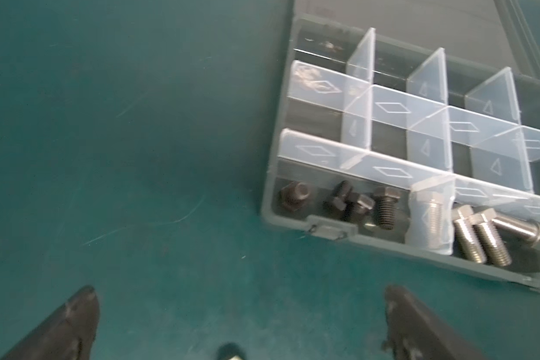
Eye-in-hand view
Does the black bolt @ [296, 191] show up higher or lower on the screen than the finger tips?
In the frame, the black bolt @ [296, 191] appears higher than the finger tips.
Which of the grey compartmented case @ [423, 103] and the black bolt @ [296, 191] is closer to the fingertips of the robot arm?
It's the black bolt that's closer.
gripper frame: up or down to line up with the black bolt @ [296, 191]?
Move down.
